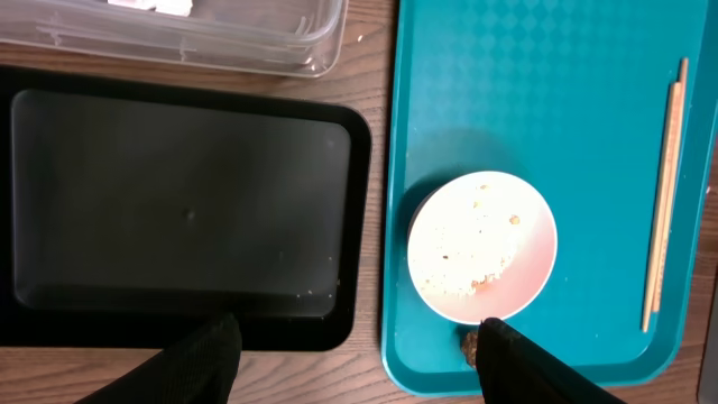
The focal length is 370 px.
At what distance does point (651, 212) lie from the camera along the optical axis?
13.71 inches

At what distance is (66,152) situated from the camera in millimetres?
269

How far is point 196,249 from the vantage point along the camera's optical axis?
0.29 metres

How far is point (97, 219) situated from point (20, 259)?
0.207 ft

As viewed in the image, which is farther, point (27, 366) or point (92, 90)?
point (27, 366)

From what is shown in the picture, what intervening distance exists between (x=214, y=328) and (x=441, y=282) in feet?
0.83

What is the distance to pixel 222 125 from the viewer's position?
0.924 ft

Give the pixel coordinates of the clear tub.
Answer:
(224,39)

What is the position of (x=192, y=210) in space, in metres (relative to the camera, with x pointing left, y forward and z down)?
(0.133, 0.288, 0.006)

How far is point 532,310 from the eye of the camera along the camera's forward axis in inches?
13.57

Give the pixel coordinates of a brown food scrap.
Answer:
(468, 346)

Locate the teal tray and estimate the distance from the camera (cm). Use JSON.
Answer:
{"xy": [583, 101], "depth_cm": 32.2}

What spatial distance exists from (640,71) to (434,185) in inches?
8.49

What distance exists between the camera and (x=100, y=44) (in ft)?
0.85

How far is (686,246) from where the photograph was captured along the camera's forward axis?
345 mm

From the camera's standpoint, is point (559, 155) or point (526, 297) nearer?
point (526, 297)

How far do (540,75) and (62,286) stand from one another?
0.43 m

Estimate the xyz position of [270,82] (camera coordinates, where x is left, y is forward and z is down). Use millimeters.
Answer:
(70, 285, -95)

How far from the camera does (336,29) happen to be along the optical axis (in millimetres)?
283

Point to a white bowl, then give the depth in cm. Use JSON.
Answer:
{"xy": [482, 245], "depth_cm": 31.0}

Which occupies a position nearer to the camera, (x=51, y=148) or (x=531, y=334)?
(x=51, y=148)

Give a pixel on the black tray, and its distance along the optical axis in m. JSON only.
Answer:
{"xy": [180, 202], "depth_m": 0.285}
